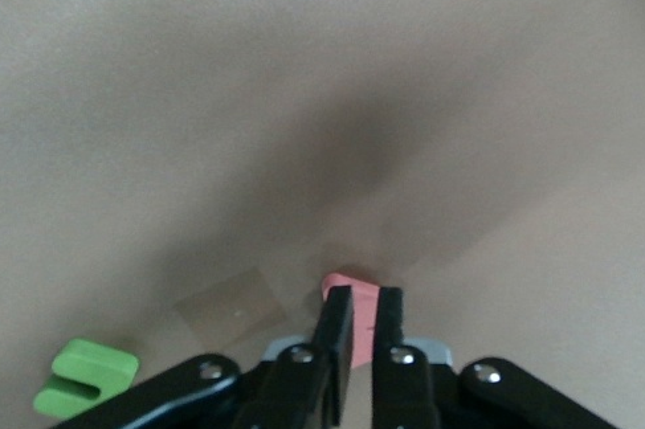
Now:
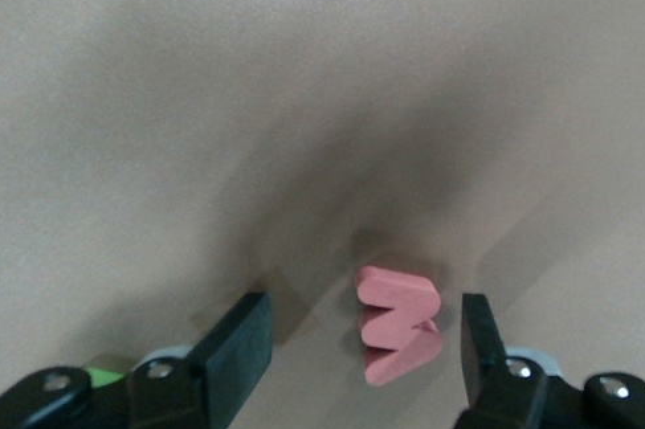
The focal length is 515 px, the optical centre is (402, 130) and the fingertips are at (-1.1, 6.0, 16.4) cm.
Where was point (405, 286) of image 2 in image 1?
[364, 294]
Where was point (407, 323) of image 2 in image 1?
[363, 325]
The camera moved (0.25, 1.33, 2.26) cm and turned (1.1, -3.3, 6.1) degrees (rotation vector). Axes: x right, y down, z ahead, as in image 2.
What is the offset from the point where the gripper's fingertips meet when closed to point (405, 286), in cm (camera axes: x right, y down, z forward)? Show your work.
Match in image 1: (364, 294)
Lens distortion: small
Corrected for the turn = (364, 294) rotated by (-1.1, 3.3, -6.1) degrees = (412, 306)
Parallax in y = 306 - 286 = 20 px
Pixels from centre = 306 - 130 = 176 px
Depth = (focal length · move down - pixels from centre · move ahead) / parallax = (515 · 1.33 - 176 · 2.26) / 20 = (684.95 - 397.76) / 20 = 287.19 / 20 = 14.4 cm
Right of the camera = (x - centre x) · depth / focal length = (405 - 402) · 14.4 / 515 = 0.1 cm
Down from the camera = (y - centre y) · depth / focal length = (286 - 130) · 14.4 / 515 = 4.4 cm
From the fingertips = (right, down, depth) - fingertips = (0.1, 4.4, 14.4) - (-1.1, 6.0, 16.4) = (1.2, -1.6, -2.0) cm
Would closing now pinch that exact spot? no
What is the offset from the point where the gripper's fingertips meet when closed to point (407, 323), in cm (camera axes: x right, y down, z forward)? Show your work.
Match in image 1: (363, 325)
Lens distortion: small
Corrected for the turn = (363, 325) rotated by (-1.1, 3.3, -6.1) degrees = (414, 338)
Parallax in y = 338 - 323 = 15 px
Pixels from centre = 338 - 130 = 208 px
Depth = (focal length · move down - pixels from centre · move ahead) / parallax = (515 · 1.33 - 208 · 2.26) / 15 = (684.95 - 470.08) / 15 = 214.87 / 15 = 14.3 cm
Right of the camera = (x - centre x) · depth / focal length = (407 - 402) · 14.3 / 515 = 0.1 cm
Down from the camera = (y - centre y) · depth / focal length = (323 - 130) · 14.3 / 515 = 5.4 cm
From the fingertips = (right, down, depth) - fingertips = (0.1, 5.4, 14.3) - (-1.1, 6.0, 16.4) = (1.2, -0.6, -2.1) cm
Would closing now pinch that exact spot? yes
